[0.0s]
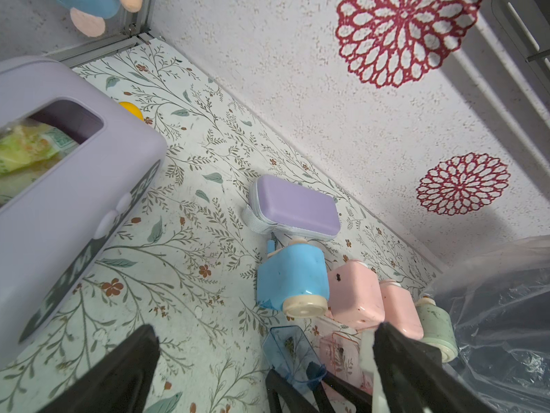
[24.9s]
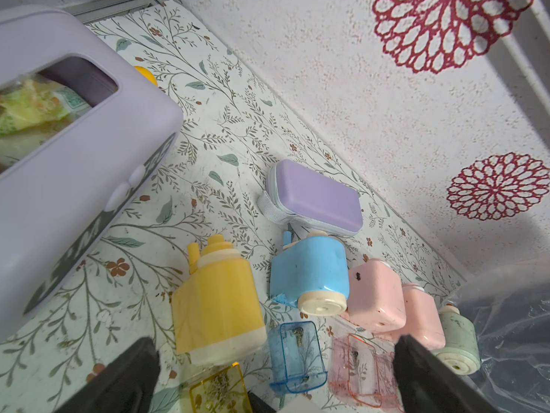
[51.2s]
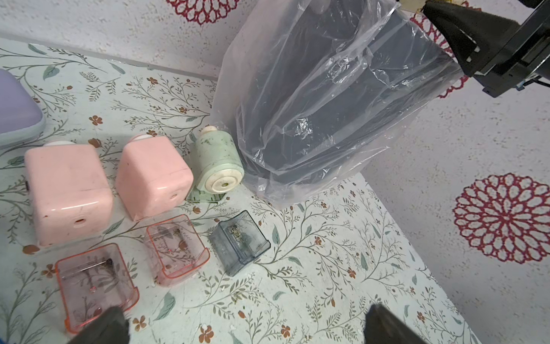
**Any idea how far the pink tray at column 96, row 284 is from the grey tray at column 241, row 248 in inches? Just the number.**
6.4

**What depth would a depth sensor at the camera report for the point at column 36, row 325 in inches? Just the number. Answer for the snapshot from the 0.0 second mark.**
5.8

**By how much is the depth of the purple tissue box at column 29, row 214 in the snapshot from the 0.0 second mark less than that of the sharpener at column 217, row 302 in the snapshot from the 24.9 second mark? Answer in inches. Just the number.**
2.0

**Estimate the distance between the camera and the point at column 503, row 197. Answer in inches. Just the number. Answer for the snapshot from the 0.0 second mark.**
20.4

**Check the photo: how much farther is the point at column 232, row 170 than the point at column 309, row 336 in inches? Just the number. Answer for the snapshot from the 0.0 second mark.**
2.5

